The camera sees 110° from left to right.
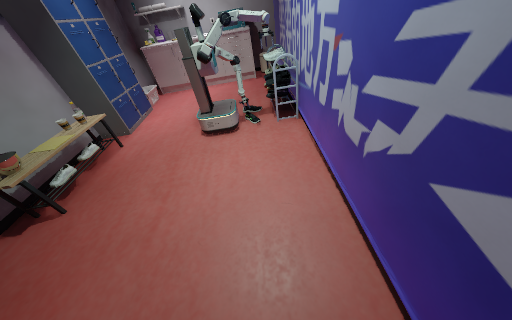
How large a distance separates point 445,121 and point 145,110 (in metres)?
3.672

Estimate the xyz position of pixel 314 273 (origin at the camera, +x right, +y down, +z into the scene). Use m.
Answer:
(0.322, 0.624, 1.001)

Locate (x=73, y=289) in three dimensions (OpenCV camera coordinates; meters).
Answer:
(-1.130, 0.802, 1.127)

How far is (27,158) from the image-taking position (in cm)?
160.2

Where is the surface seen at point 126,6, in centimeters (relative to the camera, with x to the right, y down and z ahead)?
(-250.7, -297.1, 352.4)

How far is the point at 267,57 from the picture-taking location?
228.9cm

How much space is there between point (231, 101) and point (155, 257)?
1.912 meters

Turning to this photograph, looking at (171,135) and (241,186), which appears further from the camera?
(171,135)

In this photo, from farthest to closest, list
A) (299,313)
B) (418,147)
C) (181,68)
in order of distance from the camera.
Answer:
(181,68) > (299,313) > (418,147)

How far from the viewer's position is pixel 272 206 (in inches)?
54.11

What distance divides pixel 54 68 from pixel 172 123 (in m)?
1.358

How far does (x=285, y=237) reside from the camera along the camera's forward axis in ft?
3.865

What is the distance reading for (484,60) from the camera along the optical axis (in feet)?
1.272

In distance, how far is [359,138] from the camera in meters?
0.943

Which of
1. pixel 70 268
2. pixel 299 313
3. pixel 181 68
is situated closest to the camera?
pixel 299 313

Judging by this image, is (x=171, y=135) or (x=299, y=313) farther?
(x=171, y=135)

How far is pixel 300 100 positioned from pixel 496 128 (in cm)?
187.1

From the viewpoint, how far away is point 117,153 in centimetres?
234.4

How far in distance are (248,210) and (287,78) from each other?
5.172 feet

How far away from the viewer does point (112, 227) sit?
4.751ft

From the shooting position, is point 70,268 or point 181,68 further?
point 181,68

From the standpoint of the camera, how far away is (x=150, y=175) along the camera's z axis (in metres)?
1.889

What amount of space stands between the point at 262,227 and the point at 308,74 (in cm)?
139.2
